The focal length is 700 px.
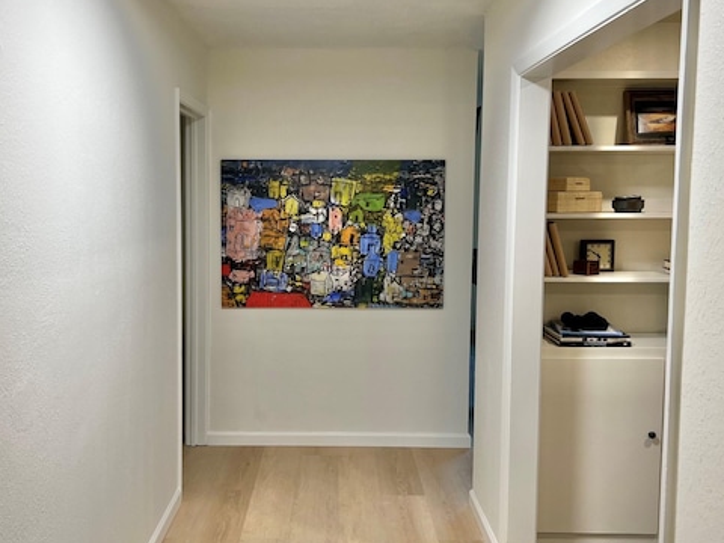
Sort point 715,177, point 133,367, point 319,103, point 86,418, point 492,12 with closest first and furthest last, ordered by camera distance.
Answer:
point 715,177
point 86,418
point 133,367
point 492,12
point 319,103

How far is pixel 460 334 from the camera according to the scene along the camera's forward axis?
4346 millimetres

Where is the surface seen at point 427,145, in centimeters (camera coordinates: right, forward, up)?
(39, 420, 76)

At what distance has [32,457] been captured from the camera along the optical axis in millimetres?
1772

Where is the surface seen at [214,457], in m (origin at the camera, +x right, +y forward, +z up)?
(-0.88, 4.15, -1.11)

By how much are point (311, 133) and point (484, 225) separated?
1357 mm

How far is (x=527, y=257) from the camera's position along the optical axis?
111 inches

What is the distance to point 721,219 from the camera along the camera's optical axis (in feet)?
4.29

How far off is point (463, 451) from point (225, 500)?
1.54m

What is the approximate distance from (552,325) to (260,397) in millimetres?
1917

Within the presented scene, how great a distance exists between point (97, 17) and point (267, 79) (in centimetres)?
199

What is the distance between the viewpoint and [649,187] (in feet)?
11.0

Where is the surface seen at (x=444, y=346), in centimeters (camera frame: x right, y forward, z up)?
(50, 435, -46)

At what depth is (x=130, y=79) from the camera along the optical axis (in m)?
2.55

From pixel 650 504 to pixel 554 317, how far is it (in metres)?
0.91

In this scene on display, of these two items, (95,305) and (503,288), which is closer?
(95,305)

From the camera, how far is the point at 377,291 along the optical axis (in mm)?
4291

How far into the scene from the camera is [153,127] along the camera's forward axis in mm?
2867

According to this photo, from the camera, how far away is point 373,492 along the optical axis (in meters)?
3.76

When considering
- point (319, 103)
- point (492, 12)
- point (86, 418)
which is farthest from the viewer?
point (319, 103)

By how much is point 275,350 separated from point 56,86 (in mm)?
2662

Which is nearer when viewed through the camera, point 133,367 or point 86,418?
point 86,418

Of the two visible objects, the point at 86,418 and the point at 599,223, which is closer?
the point at 86,418
